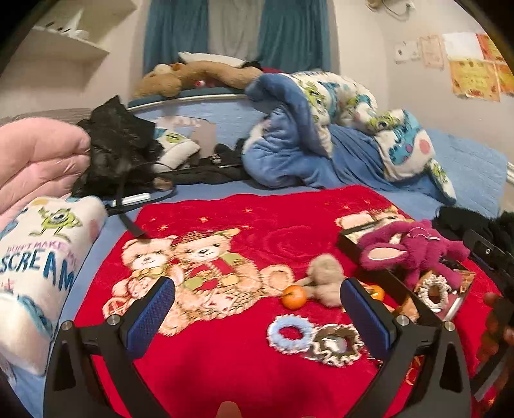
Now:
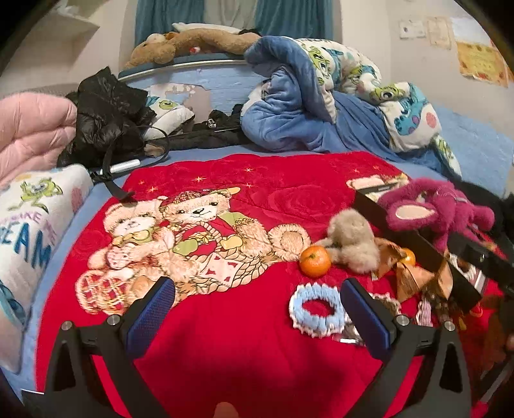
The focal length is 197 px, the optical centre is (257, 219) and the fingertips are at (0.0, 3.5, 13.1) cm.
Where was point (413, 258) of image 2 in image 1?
[382, 294]
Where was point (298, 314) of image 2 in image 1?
[275, 336]
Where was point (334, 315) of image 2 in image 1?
[302, 339]
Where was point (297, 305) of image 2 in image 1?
[275, 330]
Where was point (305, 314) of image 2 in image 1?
[279, 337]
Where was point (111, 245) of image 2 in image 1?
[130, 277]
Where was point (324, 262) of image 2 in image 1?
[300, 298]
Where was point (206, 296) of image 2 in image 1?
[208, 322]
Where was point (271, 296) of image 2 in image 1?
[256, 323]
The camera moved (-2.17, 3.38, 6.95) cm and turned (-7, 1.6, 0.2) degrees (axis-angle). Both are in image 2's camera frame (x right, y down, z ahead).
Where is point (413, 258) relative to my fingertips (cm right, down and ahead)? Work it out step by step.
Match in image 1: (382, 294)
Lens distortion: too large to triangulate
Depth ≈ 20.6 cm
Right of the camera ≈ 21.9 cm
Down from the camera ≈ 5.5 cm
Offset = (right, down, depth) − fingertips = (21.9, 5.5, 20.6) − (0.0, 3.5, 13.1) = (21.9, 2.0, 7.5) cm
Between the fingers? no
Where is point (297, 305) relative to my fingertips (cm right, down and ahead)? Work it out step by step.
Match in image 1: (275, 330)
Lens distortion: large, but it mostly cancels out here
With the camera's turn undone = (275, 330) rotated by (7, -1.6, -0.2) degrees = (269, 300)
Disparity in x = 269 − 297 = -28 px
Pixels from centre = 269 − 257 = 12 px
Depth = (focal length × move right − pixels from centre × move ahead) / disparity = (197 × (-2.17) − 12 × 6.95) / (-28) = (-427.49 − 83.4) / (-28) = -510.89 / (-28) = 18.2 cm
Right of the camera ≈ 4.1 cm
Down from the camera ≈ 8.6 cm
Offset = (right, down, depth) − fingertips = (4.1, 8.6, 18.2) − (0.0, 3.5, 13.1) = (4.1, 5.1, 5.1) cm
Between the fingers? no
